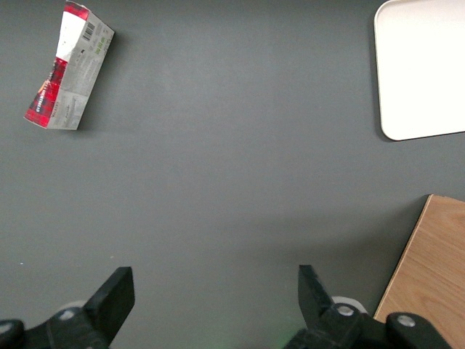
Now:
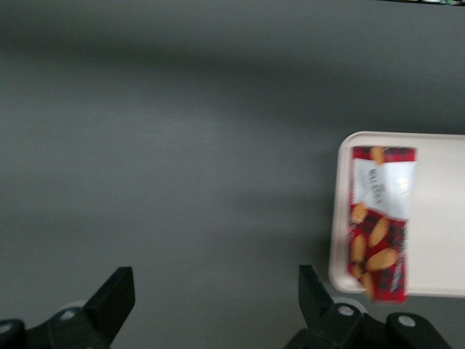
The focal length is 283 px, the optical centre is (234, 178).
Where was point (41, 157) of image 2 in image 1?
[128, 73]
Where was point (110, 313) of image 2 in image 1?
on the gripper
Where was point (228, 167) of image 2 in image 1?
[284, 53]
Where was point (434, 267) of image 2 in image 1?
out of view
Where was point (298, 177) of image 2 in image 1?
[343, 51]
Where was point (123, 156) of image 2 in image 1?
[196, 60]
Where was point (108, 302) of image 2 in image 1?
on the gripper
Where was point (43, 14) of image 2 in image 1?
out of view
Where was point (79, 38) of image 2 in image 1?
out of view
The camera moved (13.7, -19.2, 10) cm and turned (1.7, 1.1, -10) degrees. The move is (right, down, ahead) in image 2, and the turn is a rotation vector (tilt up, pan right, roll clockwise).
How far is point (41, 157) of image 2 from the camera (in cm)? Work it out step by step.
Same point in image 1: (128, 73)
Lens distortion: small
Corrected for the turn = (128, 73) rotated by (-1.7, -1.1, 10) degrees = (142, 65)
Shift in x = 142 − 41 = 101 px
Pixels from centre = 142 − 234 = -92 px
Depth = (focal length × move right − pixels from centre × move ahead) / shift = (283 × 13.7 − (-92) × 10) / 101 = (3877.1 − (-920)) / 101 = 4797.1 / 101 = 47.5 cm
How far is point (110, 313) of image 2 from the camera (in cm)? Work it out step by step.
Same point in image 1: it moves with the camera, so can't triangulate
Estimated depth ≈ 12.1 cm
